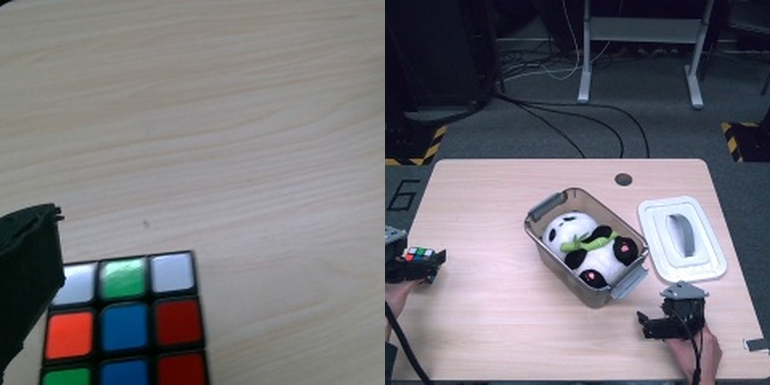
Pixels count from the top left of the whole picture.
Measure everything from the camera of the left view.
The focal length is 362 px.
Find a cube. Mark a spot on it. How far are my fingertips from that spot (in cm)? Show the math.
Where the fingertips would meet: at (236, 223), depth ≈ 11.4 cm
Cube: at (125, 327), depth ≈ 12.5 cm
Forward = object depth − fingertip depth = 12.5 − 11.4 = 1.1 cm
Right of the fingertips ≈ -3.8 cm
Down from the fingertips ≈ 3.7 cm
Straight-line distance = √(forward² + right² + down²) = √(1.1² + (-3.8)² + 3.7²) = 5.4 cm
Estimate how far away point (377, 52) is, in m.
0.327
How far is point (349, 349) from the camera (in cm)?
17.9
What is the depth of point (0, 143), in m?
0.250
